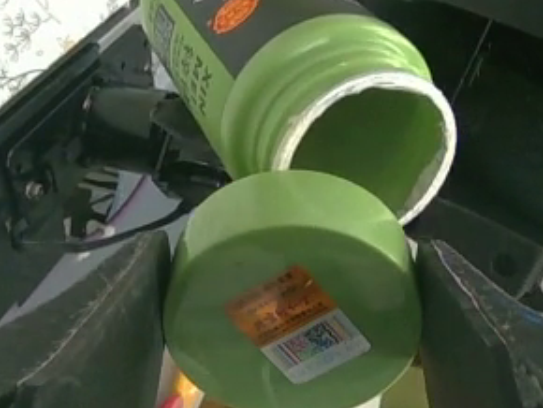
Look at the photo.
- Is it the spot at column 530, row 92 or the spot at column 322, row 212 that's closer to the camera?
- The spot at column 322, row 212.
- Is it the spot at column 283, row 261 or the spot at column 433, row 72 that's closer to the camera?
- The spot at column 283, row 261.
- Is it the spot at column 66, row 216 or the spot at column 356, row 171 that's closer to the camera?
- The spot at column 356, row 171.
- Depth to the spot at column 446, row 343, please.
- Approximately 11.7 cm.
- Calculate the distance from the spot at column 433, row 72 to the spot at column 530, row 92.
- Approximately 3.3 cm.
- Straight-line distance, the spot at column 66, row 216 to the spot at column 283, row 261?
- Approximately 43.0 cm.
